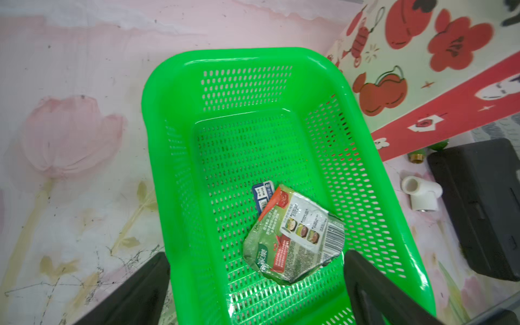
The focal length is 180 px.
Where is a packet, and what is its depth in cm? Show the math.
Position in the image: (295, 239)
Edge pixels: (271, 279), (318, 206)
Span in the image = √((318 − 271)² + (279 − 206)²) = 87 px
Actual span ≈ 11.9 cm
Distance = focal length × actual span / span in the image = 180 × 11.9 / 87 = 24.6 cm
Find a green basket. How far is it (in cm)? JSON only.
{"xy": [253, 115], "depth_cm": 31.3}
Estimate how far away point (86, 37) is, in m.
0.28
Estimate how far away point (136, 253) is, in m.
0.23
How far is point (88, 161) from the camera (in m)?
0.24
